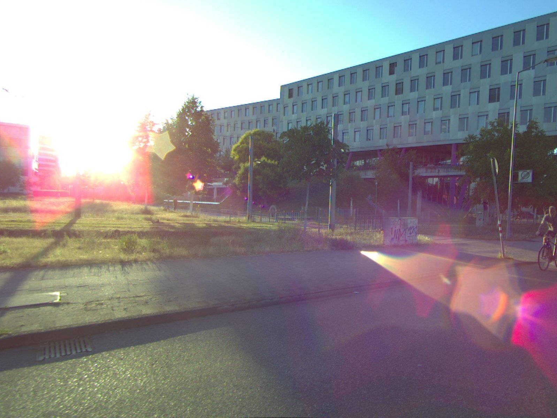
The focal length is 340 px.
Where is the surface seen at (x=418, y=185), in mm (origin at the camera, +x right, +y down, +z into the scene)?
(16663, -2650, 40582)

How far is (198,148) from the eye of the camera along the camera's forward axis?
2911 centimetres

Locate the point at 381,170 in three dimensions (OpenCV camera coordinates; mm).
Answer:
(13160, -4690, 43580)

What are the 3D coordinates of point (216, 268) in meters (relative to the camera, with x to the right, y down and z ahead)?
(-1.31, 1.19, 7.18)

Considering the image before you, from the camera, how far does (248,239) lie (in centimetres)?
1254

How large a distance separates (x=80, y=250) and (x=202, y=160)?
71.1 feet

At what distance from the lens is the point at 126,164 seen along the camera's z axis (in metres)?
33.8

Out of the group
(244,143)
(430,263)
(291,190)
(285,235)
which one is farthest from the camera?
(244,143)

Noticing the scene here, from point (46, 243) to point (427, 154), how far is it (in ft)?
211

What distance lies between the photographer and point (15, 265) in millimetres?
6451

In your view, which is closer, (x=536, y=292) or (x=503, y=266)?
(x=536, y=292)

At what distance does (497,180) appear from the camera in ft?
75.1

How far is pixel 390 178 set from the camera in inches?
1533

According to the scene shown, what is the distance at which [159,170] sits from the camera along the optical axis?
1187 inches

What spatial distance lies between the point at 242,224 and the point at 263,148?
43440mm

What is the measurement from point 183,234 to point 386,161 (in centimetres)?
3227

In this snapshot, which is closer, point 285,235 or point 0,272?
point 0,272

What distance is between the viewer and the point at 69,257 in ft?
24.0

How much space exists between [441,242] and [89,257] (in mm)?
12491

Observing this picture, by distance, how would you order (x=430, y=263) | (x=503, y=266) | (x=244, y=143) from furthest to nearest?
(x=244, y=143) → (x=503, y=266) → (x=430, y=263)

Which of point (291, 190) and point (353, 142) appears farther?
point (353, 142)

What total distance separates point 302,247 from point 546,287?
231 inches

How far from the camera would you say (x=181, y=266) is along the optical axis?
725 cm
